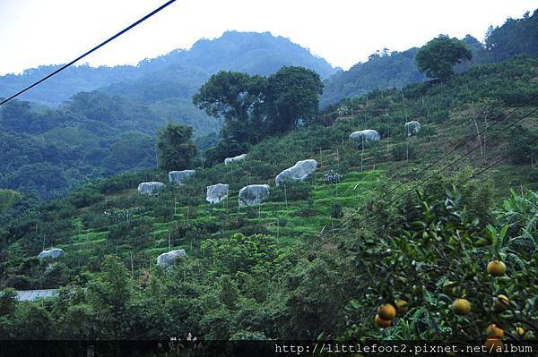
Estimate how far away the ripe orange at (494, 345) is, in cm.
156.2
